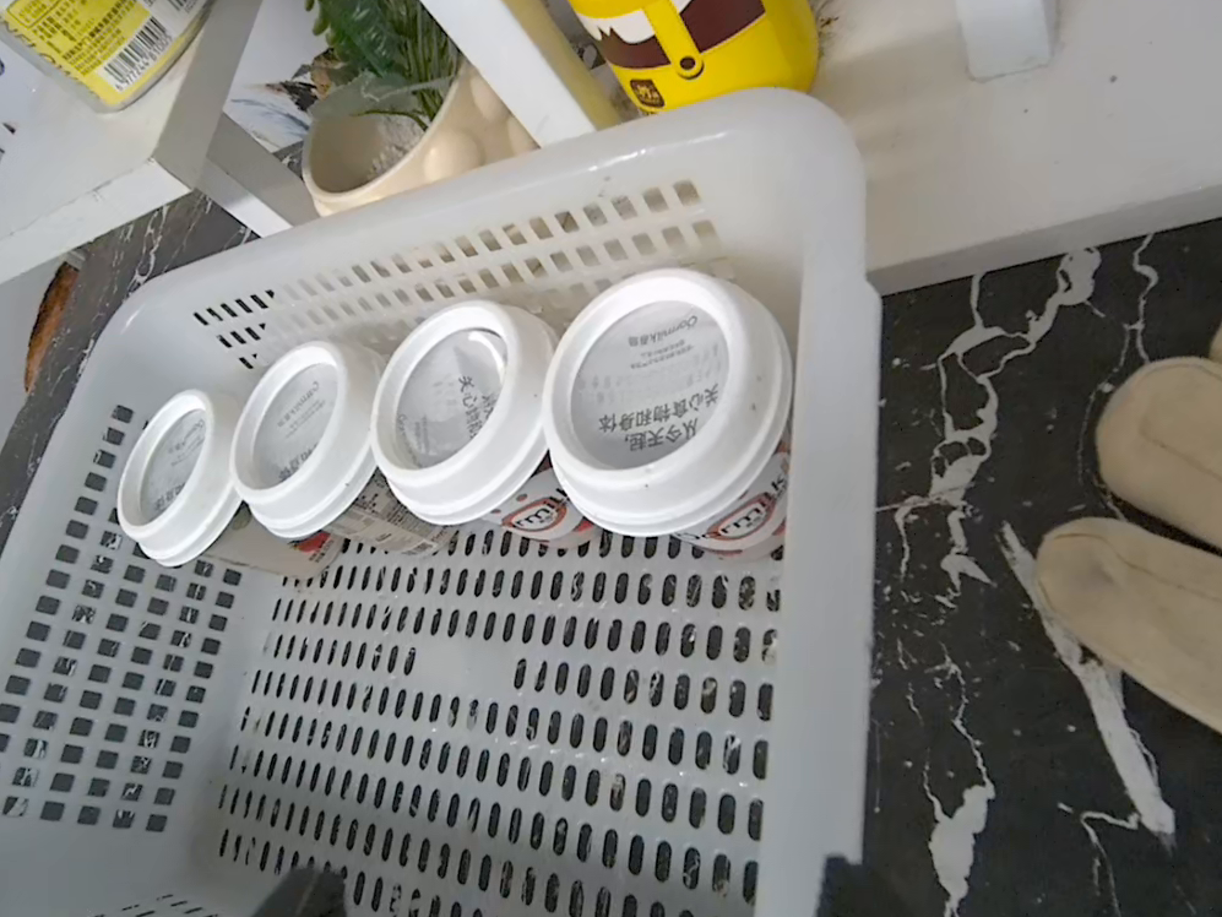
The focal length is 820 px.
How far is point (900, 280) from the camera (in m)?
0.28
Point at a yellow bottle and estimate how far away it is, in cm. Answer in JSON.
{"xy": [704, 26], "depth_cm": 28.0}
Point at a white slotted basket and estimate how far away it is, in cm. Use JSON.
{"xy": [557, 742], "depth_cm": 28.9}
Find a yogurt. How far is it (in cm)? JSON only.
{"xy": [671, 363], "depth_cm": 23.4}
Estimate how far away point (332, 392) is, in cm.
31.4
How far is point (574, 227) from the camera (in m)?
0.27
